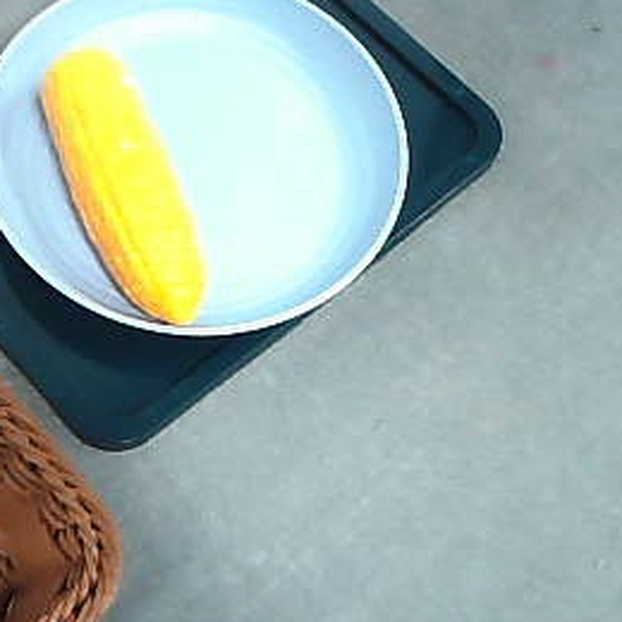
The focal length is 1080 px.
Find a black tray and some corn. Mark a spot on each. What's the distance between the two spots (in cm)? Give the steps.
Black tray: pixel (116, 383), depth ~ 48.8 cm
Corn: pixel (127, 192), depth ~ 48.7 cm
Gap in the image plane ~ 8.6 cm
Depth gap = 48.8 - 48.7 = 0.1 cm
Distance = sqrt(gap in the image plane**2 + depth gap**2) = sqrt(8.6**2 + 0.1**2) = 8.6 cm
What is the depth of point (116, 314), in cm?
47.9
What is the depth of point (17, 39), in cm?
53.3
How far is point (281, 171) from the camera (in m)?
0.540
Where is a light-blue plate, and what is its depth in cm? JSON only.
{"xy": [276, 111], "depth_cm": 55.5}
